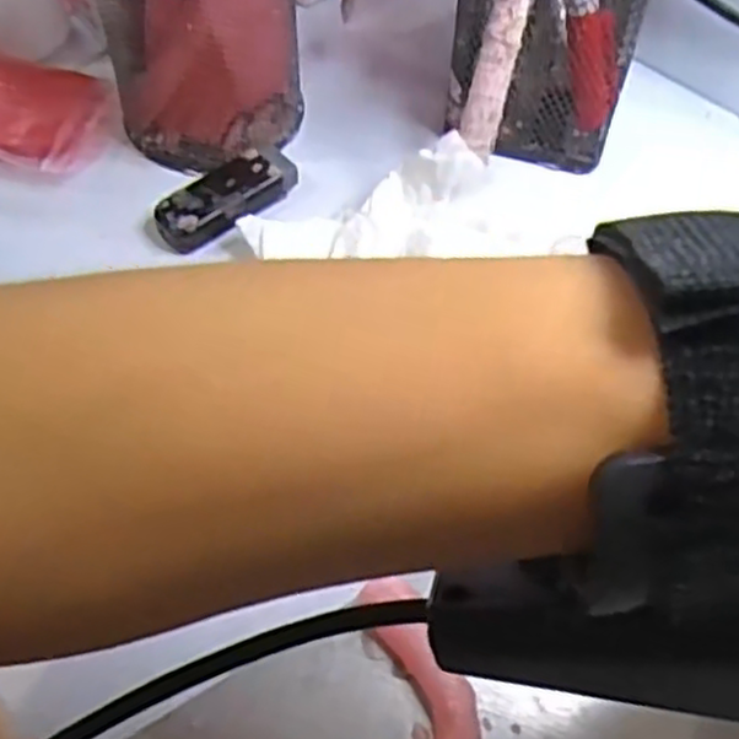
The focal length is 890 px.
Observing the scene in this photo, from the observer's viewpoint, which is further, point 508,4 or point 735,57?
point 735,57

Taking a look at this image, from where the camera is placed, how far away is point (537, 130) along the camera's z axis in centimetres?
38.0

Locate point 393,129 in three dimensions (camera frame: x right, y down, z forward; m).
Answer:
(0.011, -0.112, 0.412)

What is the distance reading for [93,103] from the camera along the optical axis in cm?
39.5

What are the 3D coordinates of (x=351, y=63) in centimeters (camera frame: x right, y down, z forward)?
(-0.9, -14.9, 43.2)

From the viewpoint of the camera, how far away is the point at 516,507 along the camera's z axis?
0.116 meters

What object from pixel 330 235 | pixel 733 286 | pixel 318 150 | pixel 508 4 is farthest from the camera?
pixel 318 150

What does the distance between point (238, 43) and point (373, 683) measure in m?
0.241

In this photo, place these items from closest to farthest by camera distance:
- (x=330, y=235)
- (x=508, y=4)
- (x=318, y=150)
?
(x=508, y=4) → (x=330, y=235) → (x=318, y=150)

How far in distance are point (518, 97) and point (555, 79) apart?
0.016 metres

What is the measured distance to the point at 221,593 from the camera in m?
0.146

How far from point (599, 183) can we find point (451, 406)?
297 mm

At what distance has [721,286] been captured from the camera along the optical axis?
0.107 meters

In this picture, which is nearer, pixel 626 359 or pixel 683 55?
pixel 626 359

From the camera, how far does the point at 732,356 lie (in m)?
0.108

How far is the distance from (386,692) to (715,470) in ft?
0.601

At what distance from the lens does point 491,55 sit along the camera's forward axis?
319 millimetres

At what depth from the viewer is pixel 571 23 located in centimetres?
34.4

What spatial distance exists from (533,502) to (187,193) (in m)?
0.276

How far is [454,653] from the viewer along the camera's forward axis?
6.56 inches

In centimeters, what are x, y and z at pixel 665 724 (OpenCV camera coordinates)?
(8.5, 10.2, 26.0)

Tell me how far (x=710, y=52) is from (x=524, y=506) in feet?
1.182

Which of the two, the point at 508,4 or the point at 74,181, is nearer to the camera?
the point at 508,4
